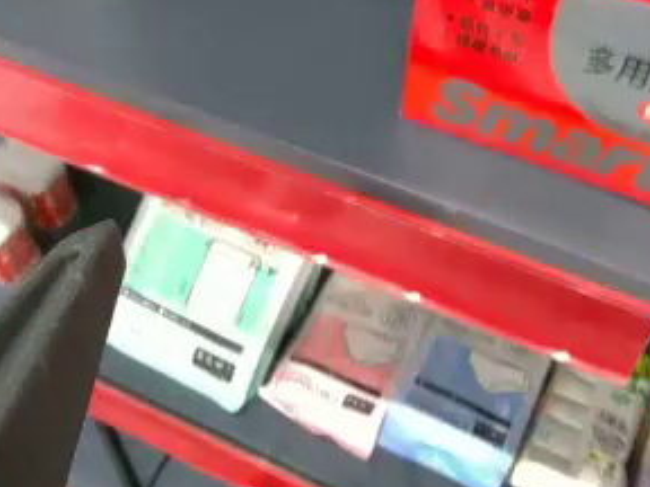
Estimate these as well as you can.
Q1. I'm checking: point (x=617, y=138) further than 20 inches from the camera? Yes or no?
A1. no

Q2. What is the depth value of point (x=470, y=300)?
A2. 12.7 inches

Q3. Along the viewing direction, how far away is point (x=310, y=402)?
A3. 27.0 inches

Q4. Distance from point (x=470, y=300) to point (x=353, y=131)?
A4. 3.7 inches

Q5. In this image, is point (x=353, y=131) over 6.2 inches away from the camera? Yes or no?
A5. yes

